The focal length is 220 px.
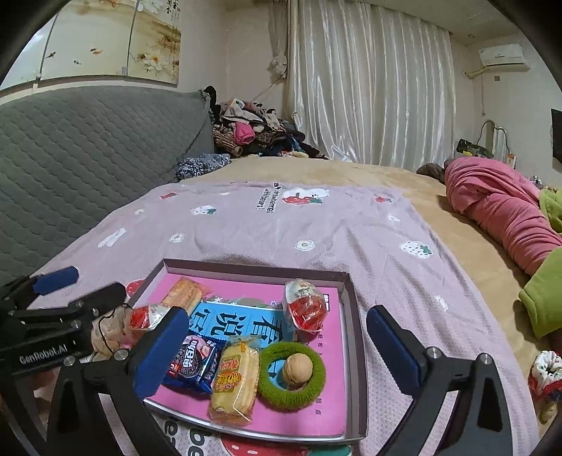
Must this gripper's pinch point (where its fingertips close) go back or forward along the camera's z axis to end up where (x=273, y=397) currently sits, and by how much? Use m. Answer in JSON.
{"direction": "forward", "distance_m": 0.034}

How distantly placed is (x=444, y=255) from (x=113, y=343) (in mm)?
576

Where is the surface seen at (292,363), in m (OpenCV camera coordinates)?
(0.013, 0.114, 0.186)

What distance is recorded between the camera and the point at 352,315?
252mm

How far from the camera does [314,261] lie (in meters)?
0.360

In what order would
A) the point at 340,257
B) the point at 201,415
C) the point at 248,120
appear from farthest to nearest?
the point at 248,120, the point at 340,257, the point at 201,415

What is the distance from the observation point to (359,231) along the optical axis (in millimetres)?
439

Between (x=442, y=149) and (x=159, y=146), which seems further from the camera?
(x=442, y=149)

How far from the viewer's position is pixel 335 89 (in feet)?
5.994

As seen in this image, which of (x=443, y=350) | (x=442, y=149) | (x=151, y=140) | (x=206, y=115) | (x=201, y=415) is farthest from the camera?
(x=442, y=149)

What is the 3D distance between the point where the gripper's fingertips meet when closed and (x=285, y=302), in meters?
0.118

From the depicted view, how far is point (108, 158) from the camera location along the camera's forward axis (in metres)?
0.606

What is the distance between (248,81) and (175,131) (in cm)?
162.9

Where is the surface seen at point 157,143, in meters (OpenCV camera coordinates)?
(-0.625, -0.527, 0.894)

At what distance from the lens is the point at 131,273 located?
1.112ft

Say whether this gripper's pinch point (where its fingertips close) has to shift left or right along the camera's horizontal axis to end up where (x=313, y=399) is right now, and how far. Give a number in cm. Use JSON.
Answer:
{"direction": "right", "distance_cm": 3.1}

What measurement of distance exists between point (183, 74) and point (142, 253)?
173.6cm

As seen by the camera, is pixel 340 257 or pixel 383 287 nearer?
pixel 383 287

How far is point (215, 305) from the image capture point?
0.288m

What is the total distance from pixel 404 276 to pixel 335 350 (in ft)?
0.622

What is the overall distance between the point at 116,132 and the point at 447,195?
1377mm

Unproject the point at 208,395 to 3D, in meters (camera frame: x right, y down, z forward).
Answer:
(-0.073, 0.156, 0.175)

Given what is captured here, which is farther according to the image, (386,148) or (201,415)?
(386,148)

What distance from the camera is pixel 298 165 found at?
1186mm

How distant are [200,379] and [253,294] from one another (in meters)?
0.154

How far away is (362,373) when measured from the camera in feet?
0.576

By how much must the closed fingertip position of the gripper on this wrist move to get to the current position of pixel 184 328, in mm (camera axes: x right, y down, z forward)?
(-51, 8, -29)
